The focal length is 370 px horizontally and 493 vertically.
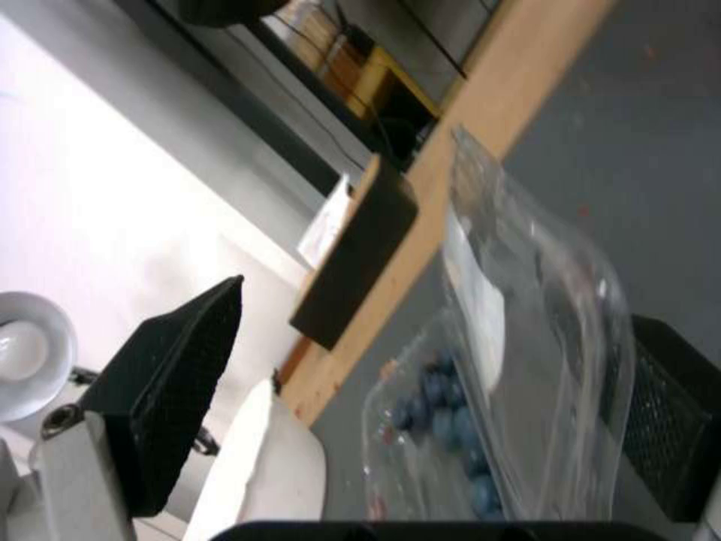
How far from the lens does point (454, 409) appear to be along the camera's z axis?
0.847ft

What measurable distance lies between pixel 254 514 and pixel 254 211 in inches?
15.74

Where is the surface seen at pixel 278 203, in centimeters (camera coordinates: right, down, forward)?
(-16.1, -10.4, 69.5)

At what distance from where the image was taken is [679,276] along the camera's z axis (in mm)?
176

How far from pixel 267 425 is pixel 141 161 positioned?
1.414 ft

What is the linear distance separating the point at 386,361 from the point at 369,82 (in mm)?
1893

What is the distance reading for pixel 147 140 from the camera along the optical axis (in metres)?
0.570

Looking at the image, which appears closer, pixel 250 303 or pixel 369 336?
pixel 369 336

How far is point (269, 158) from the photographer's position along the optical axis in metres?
0.769

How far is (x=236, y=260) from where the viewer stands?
64.5 cm

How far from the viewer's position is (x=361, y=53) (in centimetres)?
208.4

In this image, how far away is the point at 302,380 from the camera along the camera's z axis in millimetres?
660

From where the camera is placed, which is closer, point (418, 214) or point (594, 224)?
point (594, 224)

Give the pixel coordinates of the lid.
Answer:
(541,330)

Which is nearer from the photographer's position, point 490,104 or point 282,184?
point 490,104

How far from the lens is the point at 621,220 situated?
218mm

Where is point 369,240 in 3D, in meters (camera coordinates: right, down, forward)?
(0.009, -0.037, 0.520)

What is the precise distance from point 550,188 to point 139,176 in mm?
612
